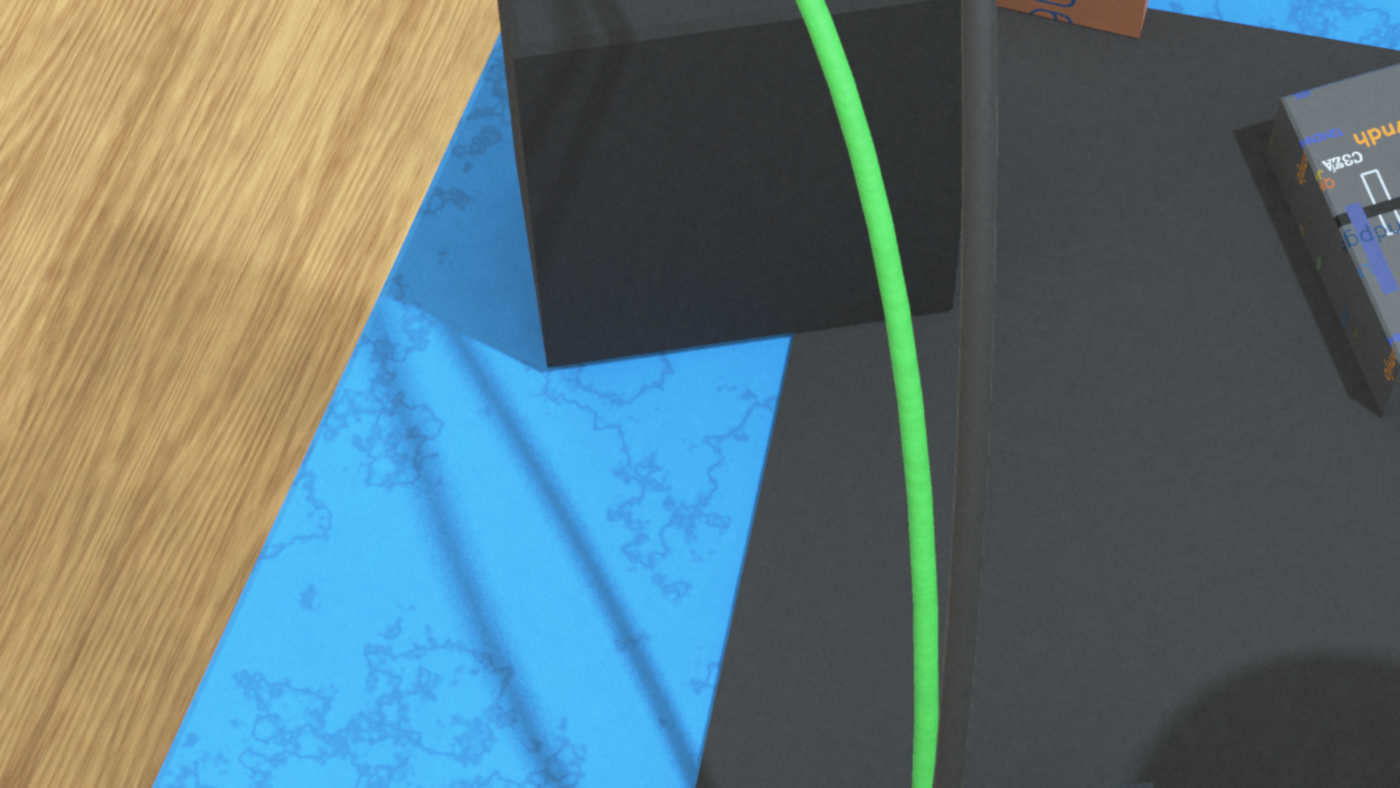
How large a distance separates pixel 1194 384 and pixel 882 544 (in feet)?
0.277

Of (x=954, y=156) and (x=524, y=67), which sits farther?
(x=954, y=156)

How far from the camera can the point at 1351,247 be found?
879 millimetres

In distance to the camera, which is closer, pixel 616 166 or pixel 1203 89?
pixel 616 166

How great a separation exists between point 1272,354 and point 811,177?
0.134 meters

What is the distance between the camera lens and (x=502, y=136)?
930 millimetres

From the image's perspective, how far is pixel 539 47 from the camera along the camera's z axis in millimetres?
768

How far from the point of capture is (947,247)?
2.866ft

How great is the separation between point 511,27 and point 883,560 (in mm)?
174

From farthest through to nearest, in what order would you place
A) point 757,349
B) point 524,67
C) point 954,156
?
point 757,349
point 954,156
point 524,67

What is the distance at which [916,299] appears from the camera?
89.5 cm

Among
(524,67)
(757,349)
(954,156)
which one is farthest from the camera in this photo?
(757,349)

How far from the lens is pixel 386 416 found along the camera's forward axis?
0.898 metres

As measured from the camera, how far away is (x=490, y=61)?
3.084ft

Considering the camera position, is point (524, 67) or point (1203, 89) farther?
point (1203, 89)

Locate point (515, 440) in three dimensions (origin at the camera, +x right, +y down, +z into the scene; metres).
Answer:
(-0.043, 0.011, 0.895)

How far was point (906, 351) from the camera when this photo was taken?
705 millimetres

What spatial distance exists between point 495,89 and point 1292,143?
0.637ft

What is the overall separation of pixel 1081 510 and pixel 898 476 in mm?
43

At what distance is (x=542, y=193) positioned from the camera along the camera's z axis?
821 mm

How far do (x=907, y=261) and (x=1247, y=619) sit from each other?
11.3cm

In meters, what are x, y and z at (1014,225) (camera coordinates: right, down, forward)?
(0.075, -0.040, 0.915)

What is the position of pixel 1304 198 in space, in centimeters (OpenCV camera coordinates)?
(14.3, -4.6, 90.1)
